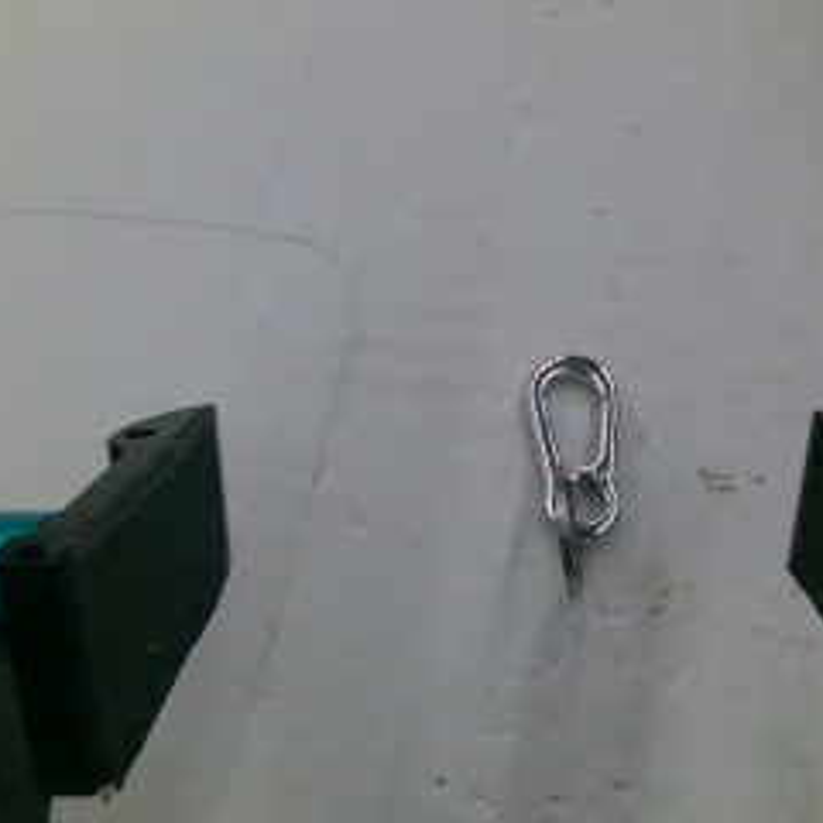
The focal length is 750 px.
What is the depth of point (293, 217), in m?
0.225
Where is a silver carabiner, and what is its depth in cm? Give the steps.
Location: (564, 368)
Endpoints: (574, 358), (574, 594)
Span in the image = 594 - 358 = 236 px
Physical span ~ 6.1 cm
Depth = focal length * physical span / span in the image = 750 * 6.1 / 236 = 19.4 cm
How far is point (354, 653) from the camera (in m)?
0.176
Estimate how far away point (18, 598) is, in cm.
6.5
